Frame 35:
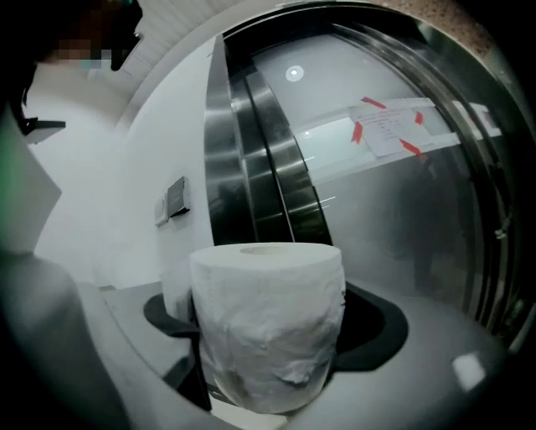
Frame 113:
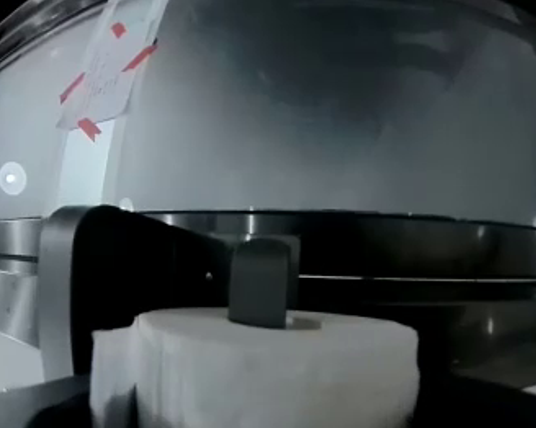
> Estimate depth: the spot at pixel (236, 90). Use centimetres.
43.8 cm.
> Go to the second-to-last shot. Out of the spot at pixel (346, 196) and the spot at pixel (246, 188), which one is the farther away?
The spot at pixel (346, 196).
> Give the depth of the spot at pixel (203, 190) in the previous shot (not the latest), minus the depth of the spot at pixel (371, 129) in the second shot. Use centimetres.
-11.4 cm.
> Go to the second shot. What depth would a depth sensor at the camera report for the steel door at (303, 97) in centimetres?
41.3 cm.
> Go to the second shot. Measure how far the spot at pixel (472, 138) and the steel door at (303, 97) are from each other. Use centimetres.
30.1 cm.
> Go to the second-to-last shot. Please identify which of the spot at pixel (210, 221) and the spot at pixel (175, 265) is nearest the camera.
The spot at pixel (210, 221).
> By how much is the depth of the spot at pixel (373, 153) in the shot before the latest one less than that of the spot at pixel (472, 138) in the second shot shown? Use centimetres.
5.0 cm.
